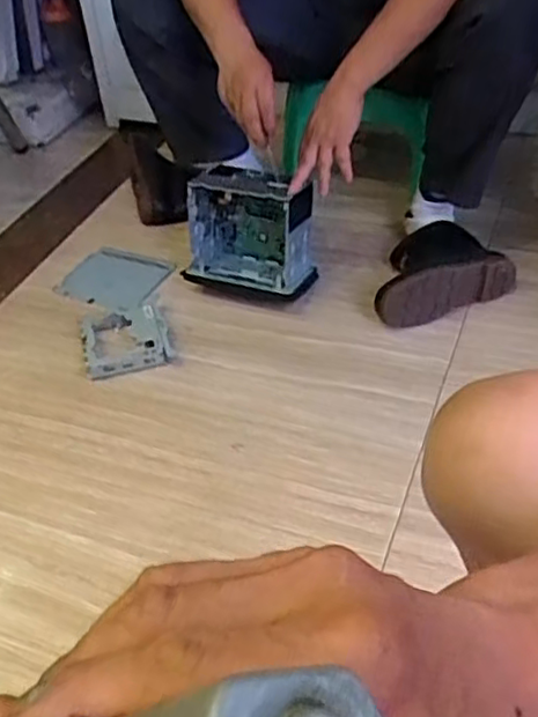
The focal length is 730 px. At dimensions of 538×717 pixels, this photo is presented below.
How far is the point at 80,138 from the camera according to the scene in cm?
158.7

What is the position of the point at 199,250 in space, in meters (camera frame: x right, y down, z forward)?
(-0.110, -0.168, 1.188)

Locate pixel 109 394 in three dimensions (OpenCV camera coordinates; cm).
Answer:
(-23.4, 5.5, 107.0)

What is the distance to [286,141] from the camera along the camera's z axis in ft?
4.52

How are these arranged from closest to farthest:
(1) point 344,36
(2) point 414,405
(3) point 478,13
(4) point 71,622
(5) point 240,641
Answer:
(5) point 240,641, (4) point 71,622, (3) point 478,13, (2) point 414,405, (1) point 344,36

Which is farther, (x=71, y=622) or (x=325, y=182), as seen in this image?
(x=325, y=182)

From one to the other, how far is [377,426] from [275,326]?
0.824ft

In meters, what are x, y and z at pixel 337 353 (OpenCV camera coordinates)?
(0.103, -0.006, 1.113)

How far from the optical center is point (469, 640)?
0.685 feet

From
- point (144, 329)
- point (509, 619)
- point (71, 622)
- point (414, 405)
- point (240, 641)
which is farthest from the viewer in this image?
point (144, 329)

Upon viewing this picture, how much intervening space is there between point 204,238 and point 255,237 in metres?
0.09

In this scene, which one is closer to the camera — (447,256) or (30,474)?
(30,474)

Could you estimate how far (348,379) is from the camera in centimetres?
107.2

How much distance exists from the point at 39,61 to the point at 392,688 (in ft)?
5.58

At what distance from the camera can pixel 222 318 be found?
1.19 m

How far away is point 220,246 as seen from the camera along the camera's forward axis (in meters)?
1.21

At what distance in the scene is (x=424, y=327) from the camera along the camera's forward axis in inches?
43.96

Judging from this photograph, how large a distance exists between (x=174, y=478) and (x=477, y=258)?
21.88 inches

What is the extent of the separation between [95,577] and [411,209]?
2.457 ft

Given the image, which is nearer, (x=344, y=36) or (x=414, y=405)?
(x=414, y=405)

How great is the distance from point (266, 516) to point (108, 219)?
70.4 centimetres

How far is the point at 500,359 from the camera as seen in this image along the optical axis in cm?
107.5

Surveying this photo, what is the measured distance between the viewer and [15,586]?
2.765 feet
